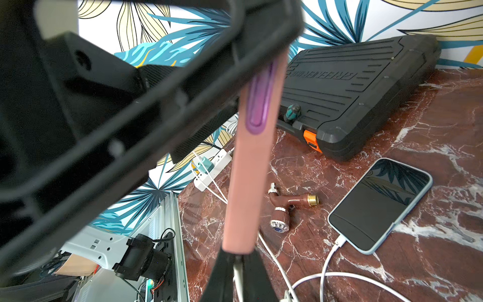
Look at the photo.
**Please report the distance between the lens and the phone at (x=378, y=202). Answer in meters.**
Depth: 0.274 m.

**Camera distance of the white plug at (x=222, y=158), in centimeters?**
60.5 cm, roughly.

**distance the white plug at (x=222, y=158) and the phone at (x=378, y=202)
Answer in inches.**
Best guess: 17.2 in.

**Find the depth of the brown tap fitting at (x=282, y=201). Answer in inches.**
Roughly 14.3 in.

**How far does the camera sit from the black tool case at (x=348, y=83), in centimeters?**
Approximately 37.0 cm.

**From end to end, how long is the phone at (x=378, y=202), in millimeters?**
Best guess, 152 mm.

